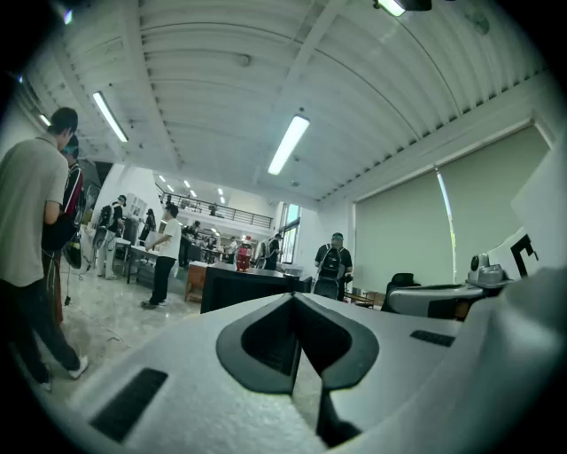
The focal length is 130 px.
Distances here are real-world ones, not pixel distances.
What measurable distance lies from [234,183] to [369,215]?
304.8 cm

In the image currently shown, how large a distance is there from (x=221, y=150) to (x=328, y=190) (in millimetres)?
2511

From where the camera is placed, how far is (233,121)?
156.2 centimetres

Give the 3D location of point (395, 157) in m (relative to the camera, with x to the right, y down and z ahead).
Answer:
(1.783, -1.134, 1.689)

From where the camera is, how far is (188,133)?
5.647 feet

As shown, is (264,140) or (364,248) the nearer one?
(264,140)

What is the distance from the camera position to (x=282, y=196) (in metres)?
3.361

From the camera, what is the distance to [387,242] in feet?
6.523

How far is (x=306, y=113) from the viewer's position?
4.535 ft

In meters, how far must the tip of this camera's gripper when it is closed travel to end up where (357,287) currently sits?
2.909

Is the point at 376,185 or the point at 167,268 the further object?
the point at 376,185

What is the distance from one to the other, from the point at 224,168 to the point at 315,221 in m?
2.659

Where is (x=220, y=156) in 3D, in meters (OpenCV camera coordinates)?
(-1.319, -1.399, 2.335)

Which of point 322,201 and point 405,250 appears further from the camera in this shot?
point 322,201

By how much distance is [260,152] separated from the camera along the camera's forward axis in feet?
7.061

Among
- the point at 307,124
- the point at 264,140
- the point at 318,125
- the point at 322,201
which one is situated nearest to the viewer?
the point at 307,124

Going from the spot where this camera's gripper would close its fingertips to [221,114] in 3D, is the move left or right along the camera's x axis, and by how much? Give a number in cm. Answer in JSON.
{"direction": "left", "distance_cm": 91.0}

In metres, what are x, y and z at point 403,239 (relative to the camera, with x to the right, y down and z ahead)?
(1.873, 0.212, 1.742)

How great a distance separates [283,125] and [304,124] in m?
0.499

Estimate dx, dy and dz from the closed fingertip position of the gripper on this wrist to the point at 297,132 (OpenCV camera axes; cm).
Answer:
(11.9, -116.7, 128.3)

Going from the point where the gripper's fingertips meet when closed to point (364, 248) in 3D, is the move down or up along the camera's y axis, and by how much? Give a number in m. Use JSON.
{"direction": "down", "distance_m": 0.381}

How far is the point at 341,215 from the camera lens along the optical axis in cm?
282.2

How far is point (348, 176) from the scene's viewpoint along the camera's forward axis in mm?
2518

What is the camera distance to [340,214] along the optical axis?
2843mm

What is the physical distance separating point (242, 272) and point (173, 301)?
7.839 feet

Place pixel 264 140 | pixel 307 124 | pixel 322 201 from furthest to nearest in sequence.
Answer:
pixel 322 201 → pixel 264 140 → pixel 307 124

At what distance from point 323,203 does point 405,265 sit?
2343 millimetres
